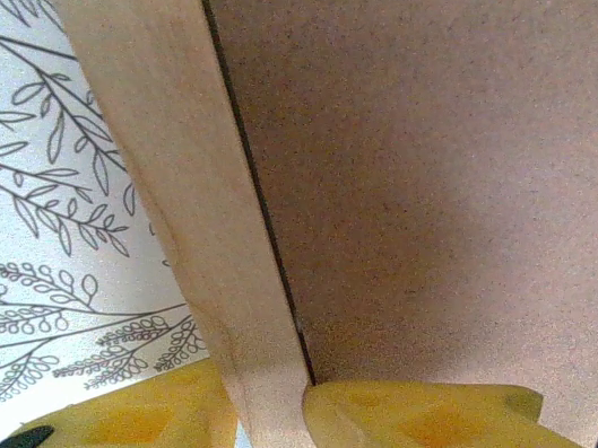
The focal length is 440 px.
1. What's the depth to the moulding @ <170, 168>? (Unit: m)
0.061 metres
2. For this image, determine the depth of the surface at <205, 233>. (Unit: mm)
66 millimetres
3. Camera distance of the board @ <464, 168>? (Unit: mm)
73 millimetres
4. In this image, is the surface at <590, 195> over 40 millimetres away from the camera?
yep
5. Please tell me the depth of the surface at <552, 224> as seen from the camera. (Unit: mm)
80 millimetres
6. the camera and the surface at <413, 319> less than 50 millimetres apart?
nope
